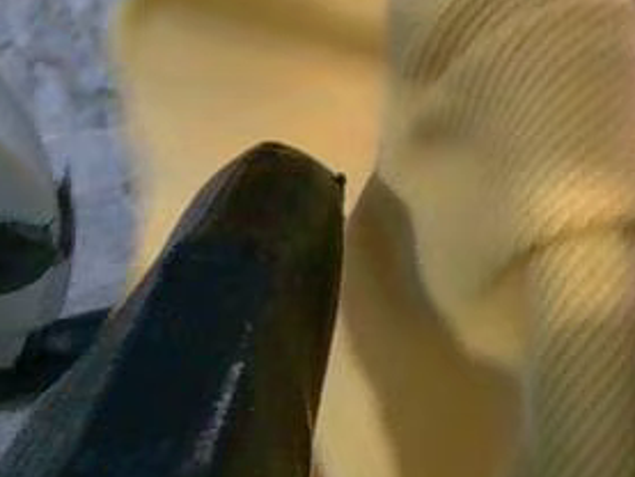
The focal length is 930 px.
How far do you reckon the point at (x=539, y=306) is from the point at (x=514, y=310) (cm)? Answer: 0.5 cm
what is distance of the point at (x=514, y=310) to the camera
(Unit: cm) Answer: 8.0 cm
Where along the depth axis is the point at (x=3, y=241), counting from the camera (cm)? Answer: 55.6 cm
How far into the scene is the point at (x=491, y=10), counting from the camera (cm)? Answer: 8.3 cm
